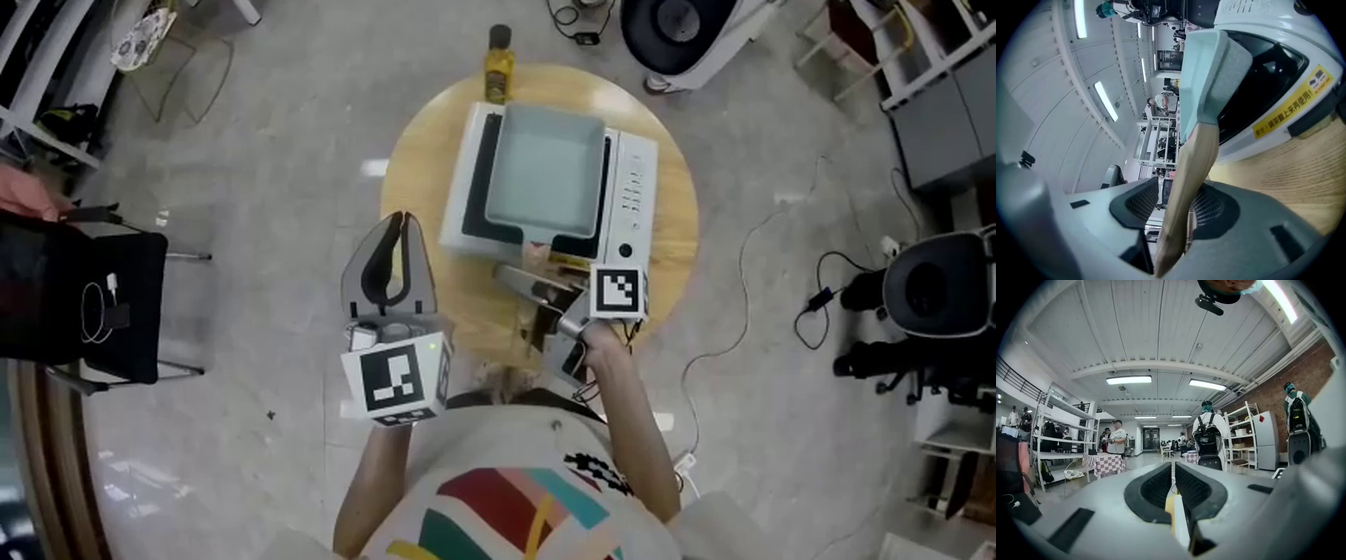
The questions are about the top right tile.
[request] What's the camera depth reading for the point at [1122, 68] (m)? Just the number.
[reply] 2.23
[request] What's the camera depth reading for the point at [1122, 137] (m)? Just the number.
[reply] 3.19
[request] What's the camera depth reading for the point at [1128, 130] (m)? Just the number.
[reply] 3.71
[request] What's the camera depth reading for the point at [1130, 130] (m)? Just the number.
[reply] 3.85
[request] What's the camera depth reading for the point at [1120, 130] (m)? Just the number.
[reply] 2.99
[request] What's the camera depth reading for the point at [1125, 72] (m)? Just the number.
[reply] 2.45
